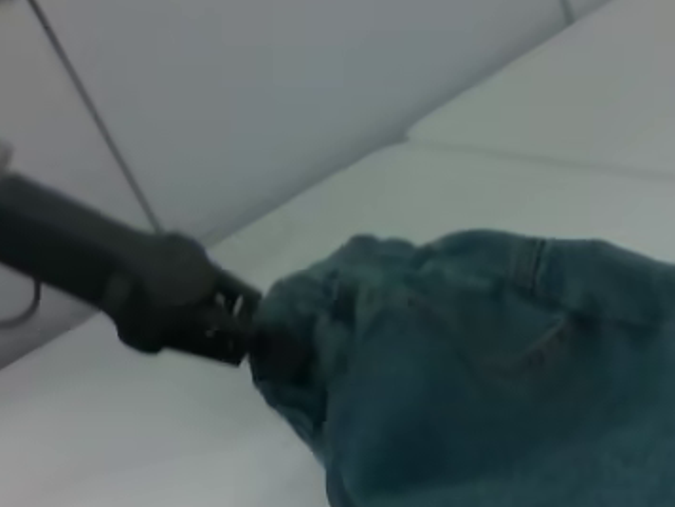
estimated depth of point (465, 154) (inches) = 31.8
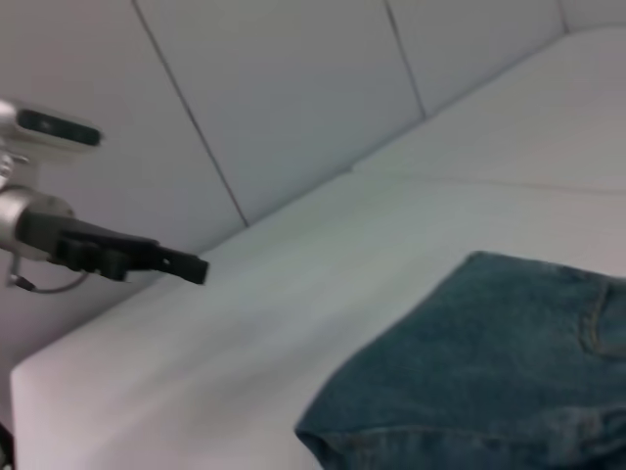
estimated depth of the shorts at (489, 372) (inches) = 16.5
